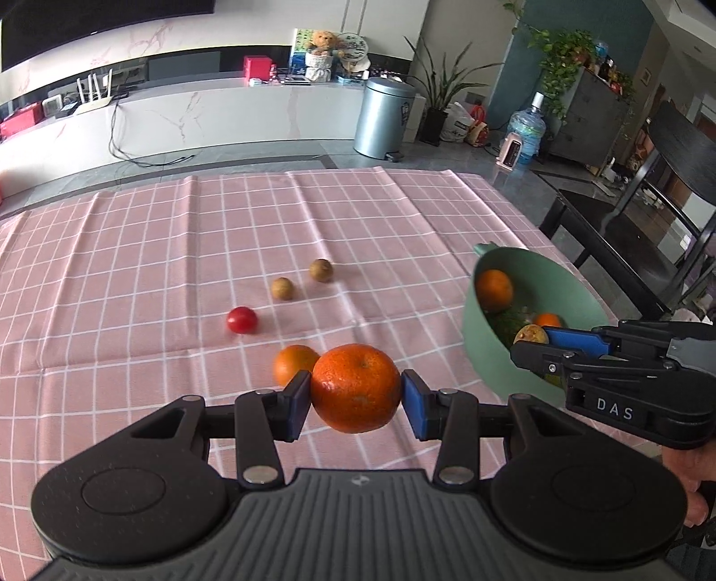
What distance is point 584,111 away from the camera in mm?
2043

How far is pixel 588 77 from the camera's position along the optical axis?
5.818ft

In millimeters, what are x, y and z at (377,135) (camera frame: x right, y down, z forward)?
(85, -816, 1527)

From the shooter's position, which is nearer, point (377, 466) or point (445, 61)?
point (377, 466)

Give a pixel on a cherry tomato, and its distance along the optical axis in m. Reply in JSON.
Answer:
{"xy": [242, 320], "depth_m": 0.302}

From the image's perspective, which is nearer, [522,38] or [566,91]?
[522,38]

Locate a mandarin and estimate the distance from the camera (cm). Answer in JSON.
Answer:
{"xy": [355, 386], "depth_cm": 13.1}

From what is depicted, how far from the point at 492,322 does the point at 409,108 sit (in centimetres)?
147.9

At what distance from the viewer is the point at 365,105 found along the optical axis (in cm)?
146.9

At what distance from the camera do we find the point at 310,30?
134.5cm

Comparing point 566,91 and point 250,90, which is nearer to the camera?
point 250,90

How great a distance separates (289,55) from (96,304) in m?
1.780

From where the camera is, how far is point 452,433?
77 millimetres

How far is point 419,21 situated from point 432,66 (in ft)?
1.056

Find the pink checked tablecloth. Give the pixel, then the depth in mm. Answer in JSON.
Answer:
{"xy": [134, 267], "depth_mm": 340}

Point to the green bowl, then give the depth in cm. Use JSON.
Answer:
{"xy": [479, 344], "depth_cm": 29.2}

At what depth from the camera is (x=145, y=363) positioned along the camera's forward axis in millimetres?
267

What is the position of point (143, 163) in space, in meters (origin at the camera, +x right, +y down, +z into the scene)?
(-1.038, -0.651, 1.259)

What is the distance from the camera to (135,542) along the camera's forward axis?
0.034 metres

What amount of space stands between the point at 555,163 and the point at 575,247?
5.302 feet

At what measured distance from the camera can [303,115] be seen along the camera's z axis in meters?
1.519
